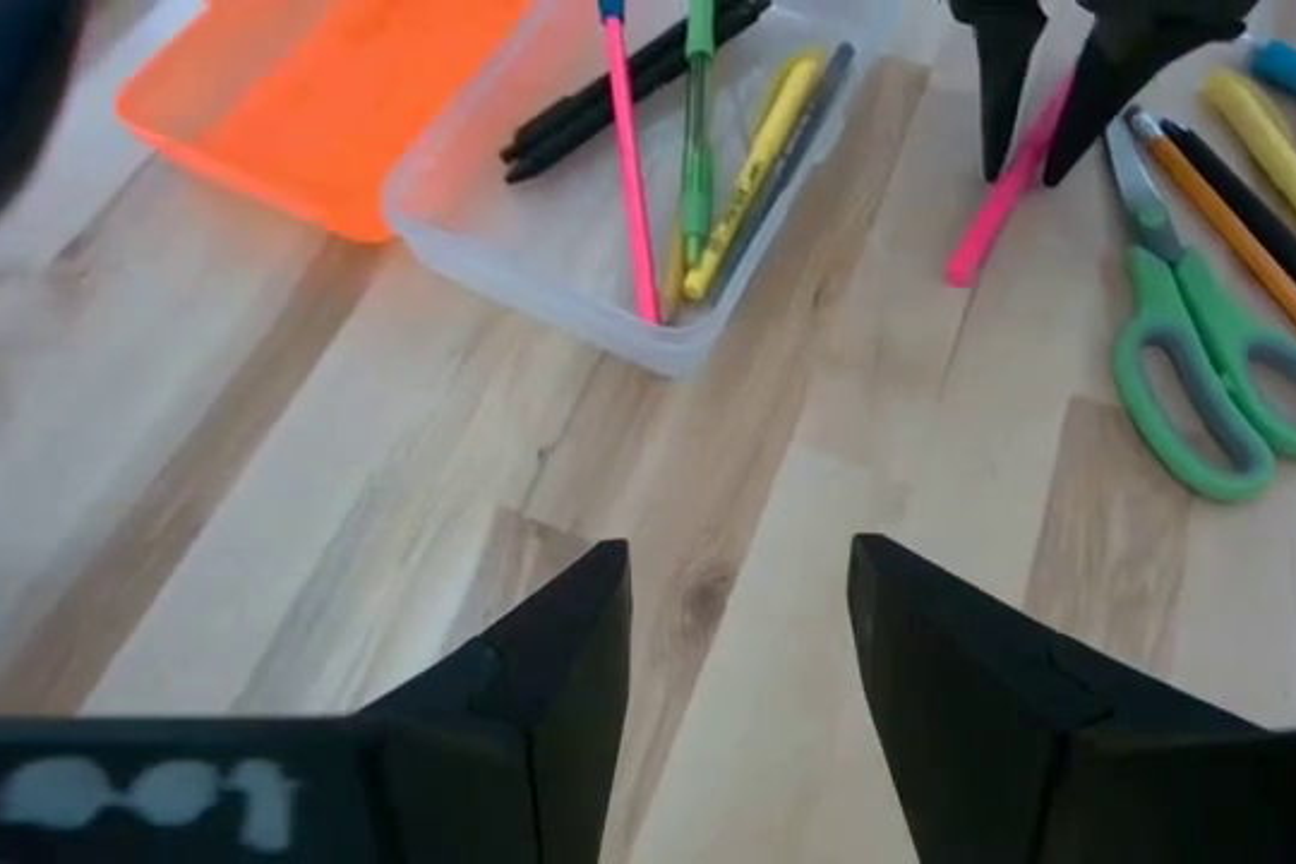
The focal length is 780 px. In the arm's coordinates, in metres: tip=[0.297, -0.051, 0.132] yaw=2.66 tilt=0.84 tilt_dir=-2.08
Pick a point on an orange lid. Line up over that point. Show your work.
Orange lid: pixel (296, 87)
Going straight down, the gripper lands at: (701, 724)
Error right in the image ~ -0.179 m
Error up in the image ~ 0.269 m
Image right, in the arm's axes = (cos(yaw), sin(yaw)) = (cos(2.66), sin(2.66)) = (-0.886, 0.463)
Image up, in the arm's axes = (-sin(yaw), cos(yaw)) = (-0.463, -0.886)
Move = error right * image right + error up * image up = -0.179 * (-0.886, 0.463) + 0.269 * (-0.463, -0.886) = (0.034, -0.321) m
New position = tip + move = (0.297, -0.051) + (0.034, -0.321) = (0.331, -0.372) m
Distance to move = sqrt(0.034**2 + (-0.321)**2) = 0.323 m
Lined up before the move (within 0.02 m)? 0.323 >= 0.02, so no
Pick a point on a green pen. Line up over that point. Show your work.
Green pen: pixel (697, 118)
Going straight down, the gripper lands at: (701, 724)
Error right in the image ~ 0.000 m
Error up in the image ~ 0.227 m
Image right, in the arm's axes = (cos(yaw), sin(yaw)) = (cos(2.66), sin(2.66)) = (-0.886, 0.463)
Image up, in the arm's axes = (-sin(yaw), cos(yaw)) = (-0.463, -0.886)
Move = error right * image right + error up * image up = 0.000 * (-0.886, 0.463) + 0.227 * (-0.463, -0.886) = (-0.105, -0.201) m
New position = tip + move = (0.297, -0.051) + (-0.105, -0.201) = (0.192, -0.252) m
Distance to move = sqrt((-0.105)**2 + (-0.201)**2) = 0.227 m
Lined up before the move (within 0.02 m)? 0.227 >= 0.02, so no
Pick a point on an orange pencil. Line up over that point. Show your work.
Orange pencil: pixel (1266, 262)
Going straight down, the gripper lands at: (701, 724)
Error right in the image ~ 0.218 m
Error up in the image ~ 0.164 m
Image right, in the arm's axes = (cos(yaw), sin(yaw)) = (cos(2.66), sin(2.66)) = (-0.886, 0.463)
Image up, in the arm's axes = (-sin(yaw), cos(yaw)) = (-0.463, -0.886)
Move = error right * image right + error up * image up = 0.218 * (-0.886, 0.463) + 0.164 * (-0.463, -0.886) = (-0.269, -0.044) m
New position = tip + move = (0.297, -0.051) + (-0.269, -0.044) = (0.028, -0.095) m
Distance to move = sqrt((-0.269)**2 + (-0.044)**2) = 0.273 m
Lined up before the move (within 0.02 m)? 0.273 >= 0.02, so no
